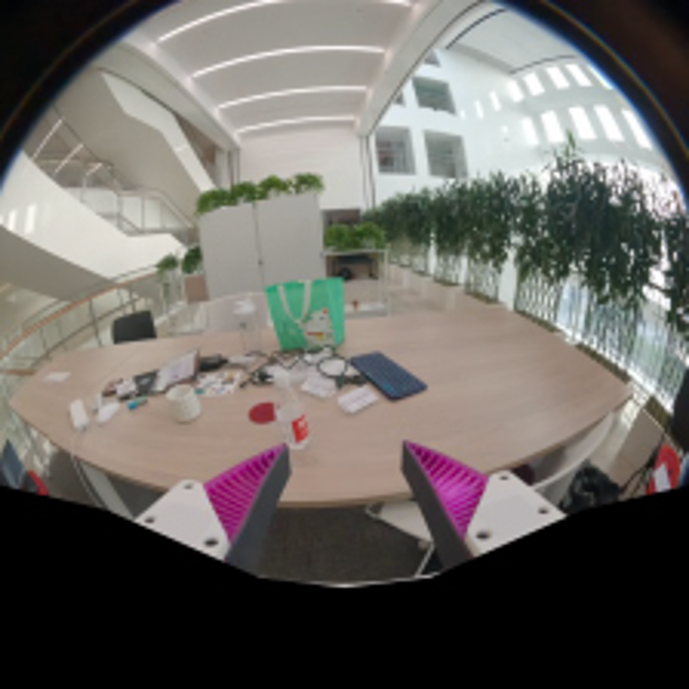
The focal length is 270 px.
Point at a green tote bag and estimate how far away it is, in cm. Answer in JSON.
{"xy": [306, 315], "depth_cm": 94.1}
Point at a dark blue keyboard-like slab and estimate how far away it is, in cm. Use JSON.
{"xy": [389, 376], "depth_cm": 76.6}
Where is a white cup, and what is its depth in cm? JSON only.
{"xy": [186, 404], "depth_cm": 59.6}
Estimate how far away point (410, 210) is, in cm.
407.3
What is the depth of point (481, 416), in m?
0.569
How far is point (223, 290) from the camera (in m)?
3.073
